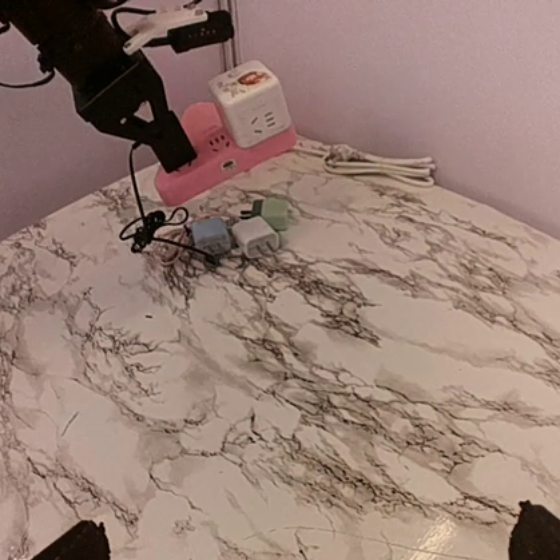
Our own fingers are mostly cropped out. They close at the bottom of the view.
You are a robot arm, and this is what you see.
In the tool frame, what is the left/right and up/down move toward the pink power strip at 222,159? Left 7.3 centimetres; up 3.9 centimetres
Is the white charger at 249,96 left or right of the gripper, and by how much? Left 4.3 centimetres
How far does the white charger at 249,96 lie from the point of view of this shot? 37.5 centimetres
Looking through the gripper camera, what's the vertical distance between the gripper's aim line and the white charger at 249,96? Up 9.9 centimetres
